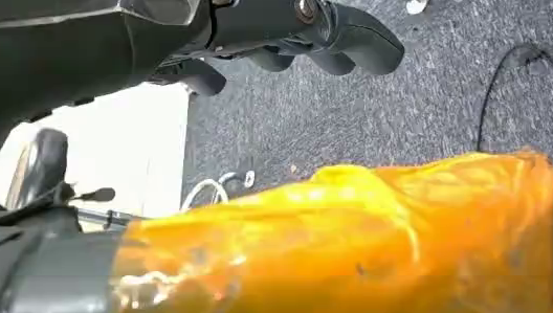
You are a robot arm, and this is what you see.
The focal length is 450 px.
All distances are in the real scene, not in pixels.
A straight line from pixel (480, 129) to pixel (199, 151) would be 20.4 inches long.
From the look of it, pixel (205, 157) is 30.8 inches from the camera.
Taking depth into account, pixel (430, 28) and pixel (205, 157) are 17.7 inches apart.
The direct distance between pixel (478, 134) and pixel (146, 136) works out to 19.6 inches.
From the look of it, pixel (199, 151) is 31.7 inches from the camera.
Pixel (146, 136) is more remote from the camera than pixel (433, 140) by 11.1 inches.
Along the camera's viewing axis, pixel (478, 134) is 15.4 inches out.
